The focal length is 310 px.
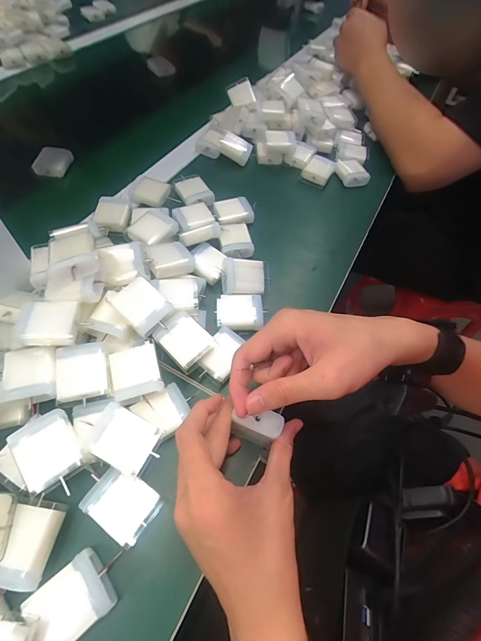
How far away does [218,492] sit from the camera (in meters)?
0.200

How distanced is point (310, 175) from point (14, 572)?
0.552 meters

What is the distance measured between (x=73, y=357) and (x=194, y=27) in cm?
156.6

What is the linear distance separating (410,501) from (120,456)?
32.3 centimetres

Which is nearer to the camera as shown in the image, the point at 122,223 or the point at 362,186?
the point at 122,223

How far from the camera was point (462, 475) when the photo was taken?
1.285 feet

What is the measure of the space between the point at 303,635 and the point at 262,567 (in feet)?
0.146

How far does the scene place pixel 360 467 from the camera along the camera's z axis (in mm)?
408

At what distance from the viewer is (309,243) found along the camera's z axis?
432 mm

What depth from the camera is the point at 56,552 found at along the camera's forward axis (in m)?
0.227

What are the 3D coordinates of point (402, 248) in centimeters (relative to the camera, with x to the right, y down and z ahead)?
(36.4, -16.2, 70.5)

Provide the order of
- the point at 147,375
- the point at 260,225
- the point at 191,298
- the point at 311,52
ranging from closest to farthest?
the point at 147,375
the point at 191,298
the point at 260,225
the point at 311,52

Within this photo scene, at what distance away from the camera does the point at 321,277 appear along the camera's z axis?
0.406m

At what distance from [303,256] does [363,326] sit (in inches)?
7.65

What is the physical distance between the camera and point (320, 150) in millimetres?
554

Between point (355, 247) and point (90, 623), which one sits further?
point (355, 247)

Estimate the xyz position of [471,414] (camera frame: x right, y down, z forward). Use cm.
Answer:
(25.5, 10.4, 34.7)

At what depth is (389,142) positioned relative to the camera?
51.7 centimetres

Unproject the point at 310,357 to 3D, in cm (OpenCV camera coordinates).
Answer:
(5.4, 2.9, 24.0)

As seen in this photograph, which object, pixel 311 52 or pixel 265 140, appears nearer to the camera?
pixel 265 140

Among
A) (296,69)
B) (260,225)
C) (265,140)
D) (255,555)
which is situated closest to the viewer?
(255,555)

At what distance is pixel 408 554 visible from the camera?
35.0 centimetres

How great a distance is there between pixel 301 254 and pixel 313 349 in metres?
0.215
